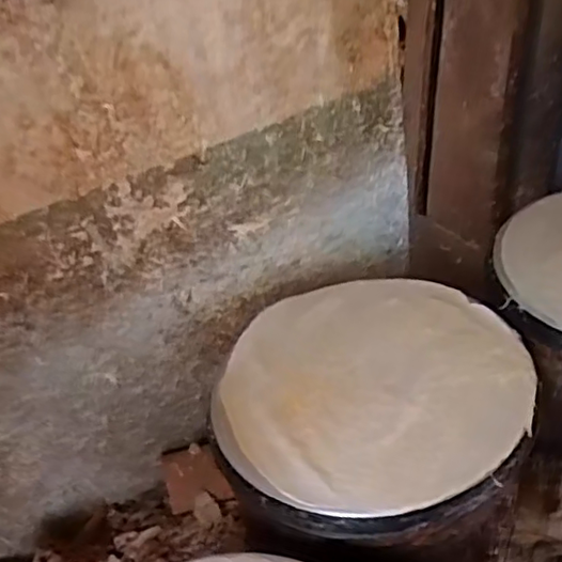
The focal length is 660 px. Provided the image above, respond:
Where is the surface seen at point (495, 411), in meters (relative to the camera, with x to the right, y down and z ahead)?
(0.239, 0.145, 0.701)

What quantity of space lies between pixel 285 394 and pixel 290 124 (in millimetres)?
368

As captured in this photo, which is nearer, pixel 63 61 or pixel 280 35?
pixel 63 61

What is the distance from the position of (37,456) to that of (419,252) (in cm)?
148.3

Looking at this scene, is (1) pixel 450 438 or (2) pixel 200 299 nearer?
(1) pixel 450 438

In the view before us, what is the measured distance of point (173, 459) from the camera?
3.546 ft

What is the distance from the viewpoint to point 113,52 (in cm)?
80.3

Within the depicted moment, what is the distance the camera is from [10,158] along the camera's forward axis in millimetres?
800

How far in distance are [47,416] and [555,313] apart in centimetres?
70.8

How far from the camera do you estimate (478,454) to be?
660mm

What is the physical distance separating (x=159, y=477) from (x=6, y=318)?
1.256 feet

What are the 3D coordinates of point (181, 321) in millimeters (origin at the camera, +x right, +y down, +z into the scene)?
(-140, 65, 995)

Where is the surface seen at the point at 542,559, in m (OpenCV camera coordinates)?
(0.459, 0.488, 1.054)

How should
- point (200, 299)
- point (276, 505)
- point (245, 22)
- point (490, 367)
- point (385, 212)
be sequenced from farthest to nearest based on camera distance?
point (385, 212), point (200, 299), point (245, 22), point (490, 367), point (276, 505)

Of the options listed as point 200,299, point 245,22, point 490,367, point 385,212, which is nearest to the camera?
point 490,367

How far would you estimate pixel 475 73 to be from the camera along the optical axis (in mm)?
1969

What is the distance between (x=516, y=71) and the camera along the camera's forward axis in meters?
1.715

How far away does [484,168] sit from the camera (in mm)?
1967

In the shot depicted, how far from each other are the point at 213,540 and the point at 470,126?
1603 mm

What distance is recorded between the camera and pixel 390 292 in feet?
2.918

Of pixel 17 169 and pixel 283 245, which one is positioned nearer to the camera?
pixel 17 169

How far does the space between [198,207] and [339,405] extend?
13.56 inches

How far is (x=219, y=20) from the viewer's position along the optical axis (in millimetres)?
840
